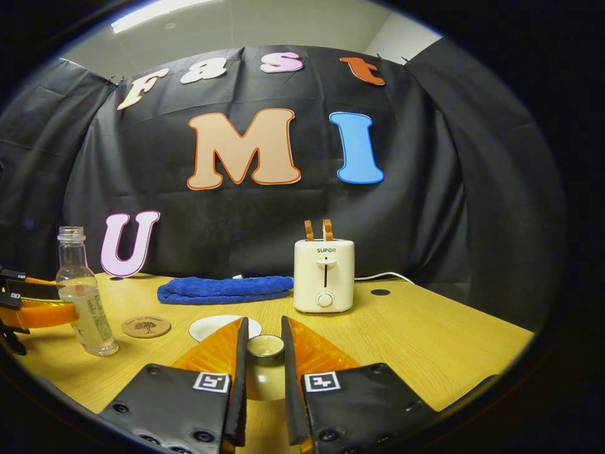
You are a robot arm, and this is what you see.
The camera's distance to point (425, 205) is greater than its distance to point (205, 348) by 0.521 m.
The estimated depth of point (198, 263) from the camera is 0.647 m.
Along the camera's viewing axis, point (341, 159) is 0.642 m out.
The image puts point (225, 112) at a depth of 0.593 m.
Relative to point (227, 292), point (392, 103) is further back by 0.213 m.
